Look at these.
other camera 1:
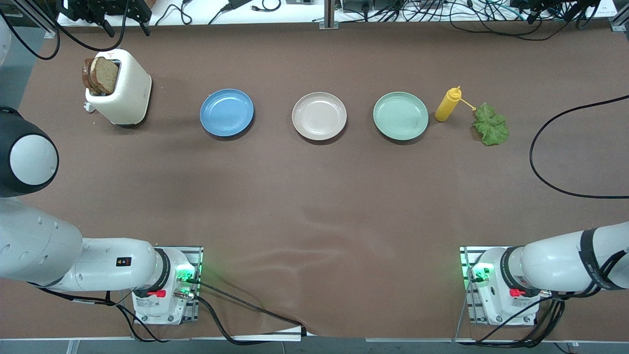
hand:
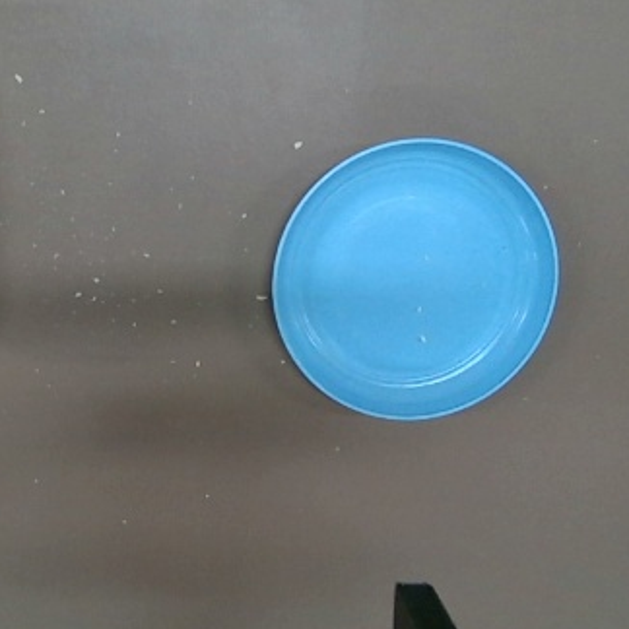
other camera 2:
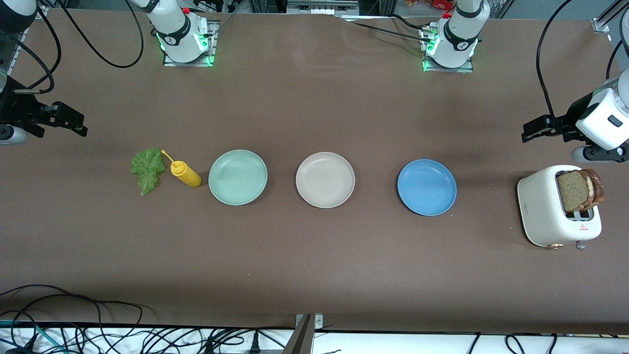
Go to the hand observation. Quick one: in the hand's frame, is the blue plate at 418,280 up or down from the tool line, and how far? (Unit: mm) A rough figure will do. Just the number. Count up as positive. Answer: 54
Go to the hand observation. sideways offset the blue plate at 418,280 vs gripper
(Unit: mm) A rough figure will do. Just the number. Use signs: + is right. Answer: 150
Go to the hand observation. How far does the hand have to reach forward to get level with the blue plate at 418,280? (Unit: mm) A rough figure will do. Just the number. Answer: 380
